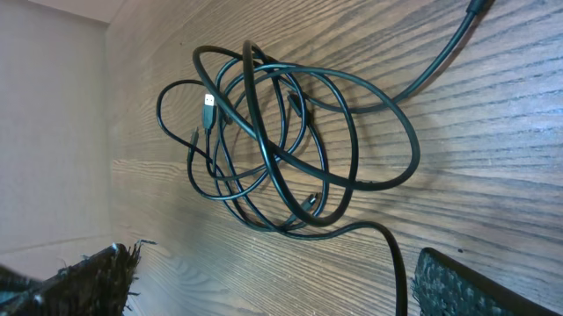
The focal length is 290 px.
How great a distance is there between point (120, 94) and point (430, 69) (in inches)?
29.19

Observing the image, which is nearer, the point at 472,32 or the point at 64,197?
the point at 472,32

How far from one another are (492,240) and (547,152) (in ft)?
0.17

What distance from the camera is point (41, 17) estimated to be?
28.34 inches

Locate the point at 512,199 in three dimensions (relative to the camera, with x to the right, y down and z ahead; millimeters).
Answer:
(122, 23, 148)

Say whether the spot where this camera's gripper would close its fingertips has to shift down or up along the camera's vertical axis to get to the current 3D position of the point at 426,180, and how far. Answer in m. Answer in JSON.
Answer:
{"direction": "up", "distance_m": 0.020}

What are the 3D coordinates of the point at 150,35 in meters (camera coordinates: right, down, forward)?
(-0.246, -0.232, 0.543)

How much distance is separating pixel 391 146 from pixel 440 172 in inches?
1.38

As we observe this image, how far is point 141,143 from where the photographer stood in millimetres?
604

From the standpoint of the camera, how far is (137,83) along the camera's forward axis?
0.61 meters

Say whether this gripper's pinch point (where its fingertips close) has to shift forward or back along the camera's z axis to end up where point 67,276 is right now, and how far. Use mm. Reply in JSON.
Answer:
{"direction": "back", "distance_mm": 27}

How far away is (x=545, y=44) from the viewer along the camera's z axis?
0.451 ft

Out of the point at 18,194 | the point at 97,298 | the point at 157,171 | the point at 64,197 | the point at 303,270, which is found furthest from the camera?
the point at 64,197

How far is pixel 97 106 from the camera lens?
82.4cm

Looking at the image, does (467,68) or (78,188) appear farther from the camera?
(78,188)

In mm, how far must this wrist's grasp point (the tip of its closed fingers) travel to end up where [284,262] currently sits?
199

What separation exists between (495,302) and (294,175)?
20.7 centimetres

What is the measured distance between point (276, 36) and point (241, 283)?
0.28m

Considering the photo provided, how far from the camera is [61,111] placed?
29.86 inches

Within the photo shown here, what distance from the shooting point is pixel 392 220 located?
0.20 meters

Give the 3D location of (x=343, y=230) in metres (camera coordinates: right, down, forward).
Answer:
(0.051, 0.058, 0.225)

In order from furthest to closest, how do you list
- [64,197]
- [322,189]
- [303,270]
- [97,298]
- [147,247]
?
1. [64,197]
2. [147,247]
3. [303,270]
4. [322,189]
5. [97,298]

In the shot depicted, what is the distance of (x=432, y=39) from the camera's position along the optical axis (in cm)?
17.4

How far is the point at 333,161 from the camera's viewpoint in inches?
9.17

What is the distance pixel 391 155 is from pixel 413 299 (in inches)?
3.82

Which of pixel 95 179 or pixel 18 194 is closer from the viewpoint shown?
pixel 18 194

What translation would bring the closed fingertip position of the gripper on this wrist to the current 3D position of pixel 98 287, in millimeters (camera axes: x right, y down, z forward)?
(-48, 0, -19)
